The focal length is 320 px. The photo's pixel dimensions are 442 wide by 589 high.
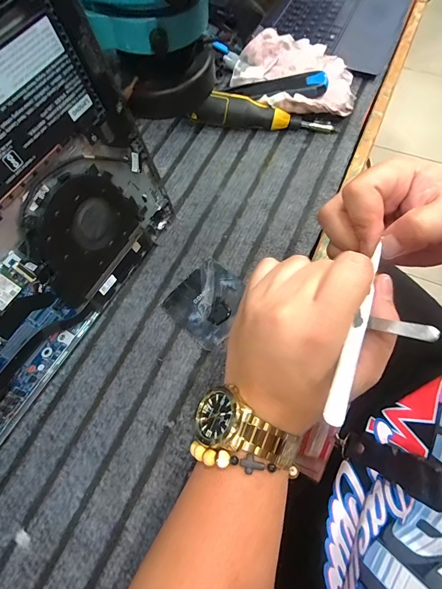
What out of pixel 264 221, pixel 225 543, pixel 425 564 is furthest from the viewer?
pixel 264 221

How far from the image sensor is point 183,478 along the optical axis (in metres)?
0.262

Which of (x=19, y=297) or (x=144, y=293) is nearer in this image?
(x=19, y=297)

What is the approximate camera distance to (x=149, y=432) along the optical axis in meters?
0.274

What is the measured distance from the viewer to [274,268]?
228 mm

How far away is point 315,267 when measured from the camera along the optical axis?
20.4 cm

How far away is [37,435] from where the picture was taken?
27.2cm

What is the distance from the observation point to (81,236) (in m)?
0.261

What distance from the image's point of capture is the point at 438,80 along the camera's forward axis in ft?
5.809

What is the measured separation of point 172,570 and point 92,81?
1.066 feet

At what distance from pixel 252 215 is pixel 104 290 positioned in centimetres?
18.9

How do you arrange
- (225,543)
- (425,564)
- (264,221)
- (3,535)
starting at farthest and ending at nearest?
1. (264,221)
2. (3,535)
3. (425,564)
4. (225,543)

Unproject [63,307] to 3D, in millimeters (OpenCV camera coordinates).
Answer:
(-139, 12, 272)

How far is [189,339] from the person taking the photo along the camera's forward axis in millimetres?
310

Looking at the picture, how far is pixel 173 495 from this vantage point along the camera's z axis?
255 mm

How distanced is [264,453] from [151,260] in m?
0.230

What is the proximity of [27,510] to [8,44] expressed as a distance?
329mm

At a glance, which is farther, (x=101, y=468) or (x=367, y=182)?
(x=101, y=468)

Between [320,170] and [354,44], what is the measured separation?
269 mm

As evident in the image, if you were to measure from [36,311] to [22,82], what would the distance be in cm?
15.9

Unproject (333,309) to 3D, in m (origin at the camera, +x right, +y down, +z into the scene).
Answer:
(0.061, 0.008, 0.178)

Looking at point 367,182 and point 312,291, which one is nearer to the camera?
point 312,291

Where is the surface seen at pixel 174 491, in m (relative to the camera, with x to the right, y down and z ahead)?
(-0.039, 0.164, 0.257)
